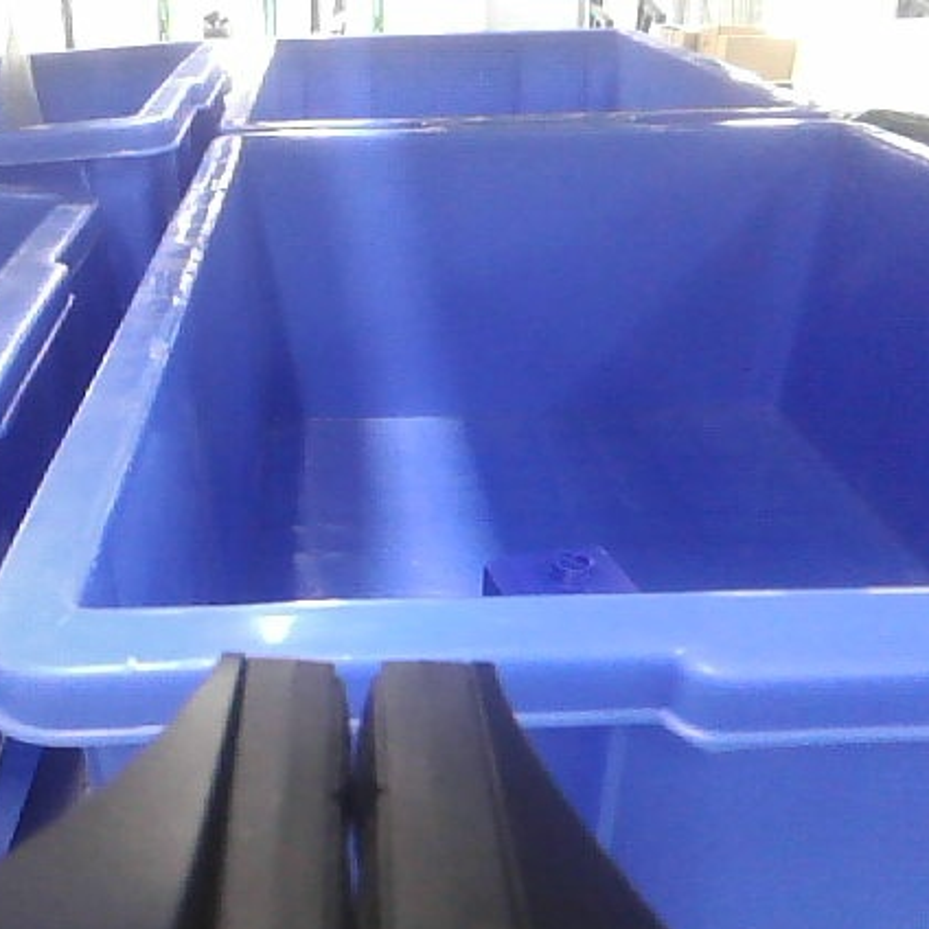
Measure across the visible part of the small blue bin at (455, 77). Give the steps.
True size ≈ 34.4 cm
Opposite edges: (243, 84), (735, 69)
Size in pixels = √((735 − 243)² + (84 − 69)²) = 492 px
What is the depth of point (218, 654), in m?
0.18
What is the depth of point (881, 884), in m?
0.20
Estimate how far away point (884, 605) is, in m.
0.19
